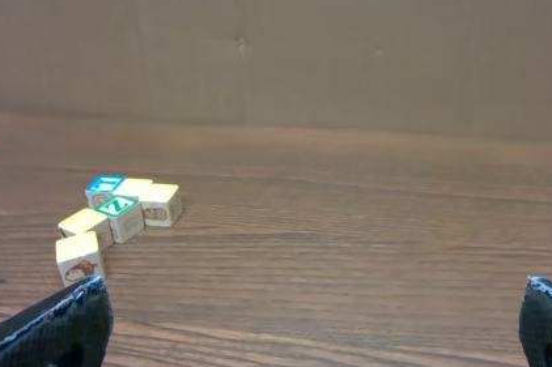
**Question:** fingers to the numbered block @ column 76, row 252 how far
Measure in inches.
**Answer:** 12.2 inches.

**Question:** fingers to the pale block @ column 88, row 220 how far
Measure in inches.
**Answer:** 13.5 inches.

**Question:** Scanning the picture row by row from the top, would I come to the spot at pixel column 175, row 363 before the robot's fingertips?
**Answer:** No.

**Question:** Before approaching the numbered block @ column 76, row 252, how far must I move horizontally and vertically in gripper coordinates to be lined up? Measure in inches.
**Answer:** 7.4 inches to the left; 5.8 inches down.

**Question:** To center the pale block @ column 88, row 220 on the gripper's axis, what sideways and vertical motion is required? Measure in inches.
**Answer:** 7.9 inches to the left; 5.7 inches down.

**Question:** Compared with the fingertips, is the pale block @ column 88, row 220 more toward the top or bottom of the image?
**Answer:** Top.

